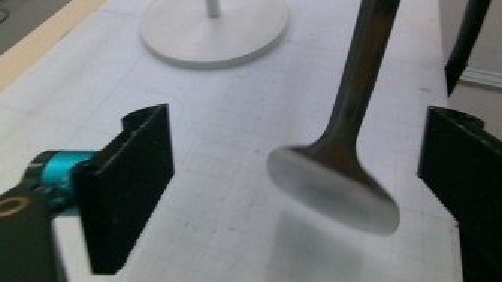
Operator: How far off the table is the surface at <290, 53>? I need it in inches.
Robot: 0.0
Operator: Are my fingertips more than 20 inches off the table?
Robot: no
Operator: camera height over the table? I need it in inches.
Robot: 10.6
